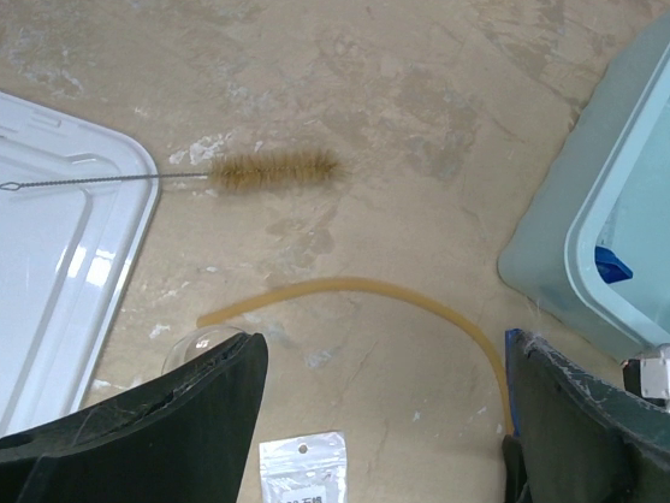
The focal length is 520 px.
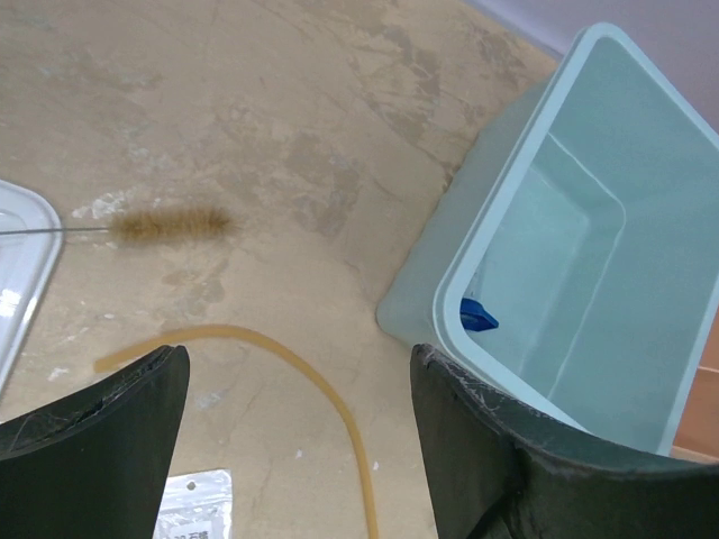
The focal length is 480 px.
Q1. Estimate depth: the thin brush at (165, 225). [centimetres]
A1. 36.3 centimetres.

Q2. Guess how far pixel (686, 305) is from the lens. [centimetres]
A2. 40.3 centimetres.

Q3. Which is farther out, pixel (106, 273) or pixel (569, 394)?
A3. Pixel (569, 394).

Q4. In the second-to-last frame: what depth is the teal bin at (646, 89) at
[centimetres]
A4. 28.4 centimetres.

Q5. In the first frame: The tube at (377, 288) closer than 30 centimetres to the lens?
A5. No.

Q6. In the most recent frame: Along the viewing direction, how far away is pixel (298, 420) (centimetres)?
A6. 39.0 centimetres.

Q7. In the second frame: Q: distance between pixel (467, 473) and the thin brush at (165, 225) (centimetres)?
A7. 32.7 centimetres.

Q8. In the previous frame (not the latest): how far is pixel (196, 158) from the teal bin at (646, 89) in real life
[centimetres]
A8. 29.4 centimetres.

